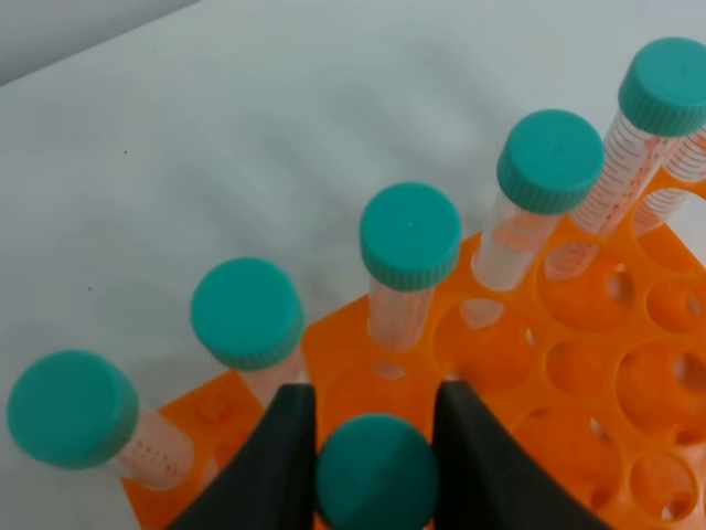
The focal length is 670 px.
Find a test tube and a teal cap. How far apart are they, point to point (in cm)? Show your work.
Test tube: pixel (246, 304), depth ≈ 14.3 cm
Teal cap: pixel (72, 405), depth ≈ 12.8 cm
Gap across the image ≈ 3.5 cm
Depth gap = 14.3 - 12.8 = 1.5 cm
Total distance = √(gap across the image² + depth gap²) = √(3.5² + 1.5²) = 3.8 cm
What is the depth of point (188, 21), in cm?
33.2
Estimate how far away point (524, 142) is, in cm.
15.7
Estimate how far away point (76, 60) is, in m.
0.32
